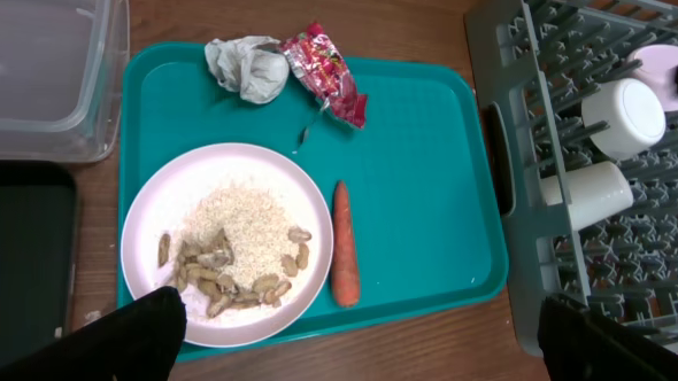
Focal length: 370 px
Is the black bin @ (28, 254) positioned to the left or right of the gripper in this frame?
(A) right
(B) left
(B) left
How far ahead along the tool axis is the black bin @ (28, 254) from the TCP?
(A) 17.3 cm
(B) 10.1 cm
(A) 17.3 cm
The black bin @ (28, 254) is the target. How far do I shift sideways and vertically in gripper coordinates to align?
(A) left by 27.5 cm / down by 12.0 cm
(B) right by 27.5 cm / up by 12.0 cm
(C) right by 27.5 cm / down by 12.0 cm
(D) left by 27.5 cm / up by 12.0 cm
(A) left by 27.5 cm / down by 12.0 cm
